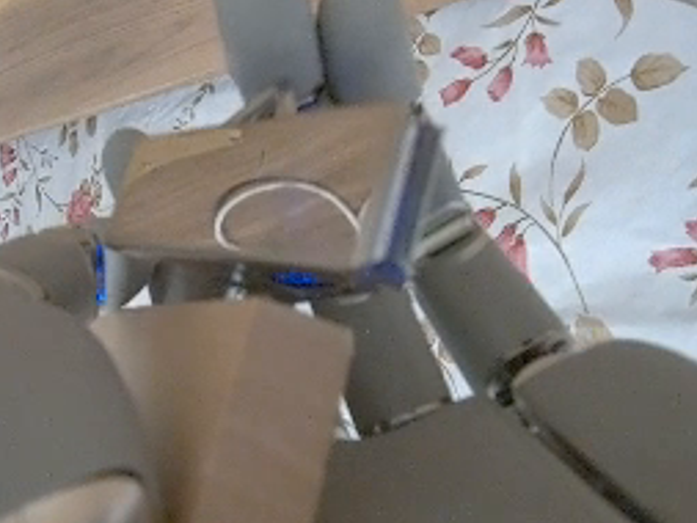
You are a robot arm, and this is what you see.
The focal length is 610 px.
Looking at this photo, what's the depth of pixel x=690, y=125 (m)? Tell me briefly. The camera's distance to pixel x=690, y=125 comes out to 0.39 m.
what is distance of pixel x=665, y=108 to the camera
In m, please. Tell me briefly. The depth of pixel x=665, y=108 is 0.39 m.
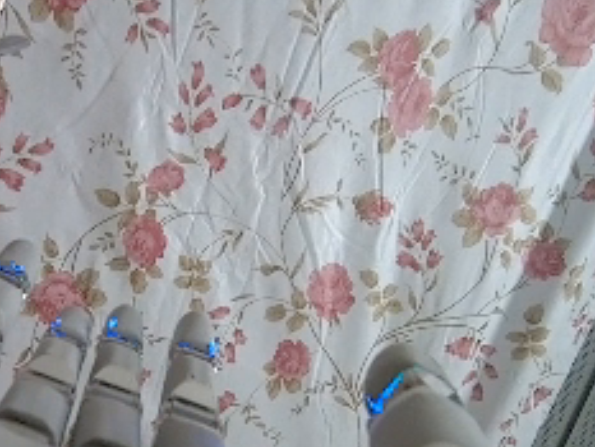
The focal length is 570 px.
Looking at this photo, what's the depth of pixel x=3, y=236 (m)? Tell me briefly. The camera's distance to pixel x=3, y=236 comes out to 0.53 m.
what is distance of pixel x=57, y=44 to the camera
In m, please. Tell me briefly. The depth of pixel x=57, y=44 is 0.55 m.
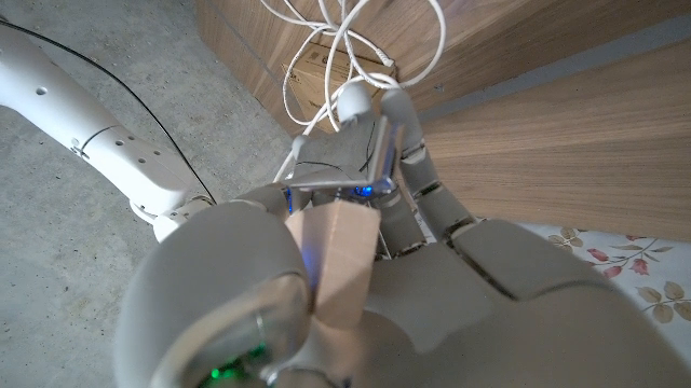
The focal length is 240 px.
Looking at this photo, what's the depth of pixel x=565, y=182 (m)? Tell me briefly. The camera's distance to pixel x=565, y=182 comes out to 0.35 m.
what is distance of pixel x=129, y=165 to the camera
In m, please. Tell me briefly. The depth of pixel x=129, y=165 is 0.30 m.
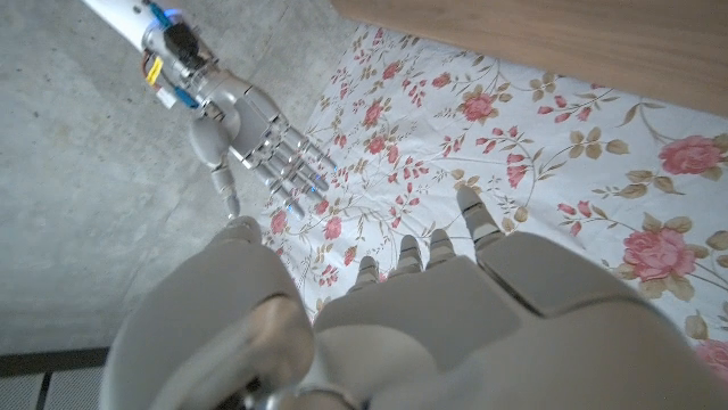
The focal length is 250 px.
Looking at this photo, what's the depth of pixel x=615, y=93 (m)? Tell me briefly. The camera's distance to pixel x=615, y=93 comes out to 0.37 m.
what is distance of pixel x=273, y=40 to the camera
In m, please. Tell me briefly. The depth of pixel x=273, y=40 is 0.82 m.
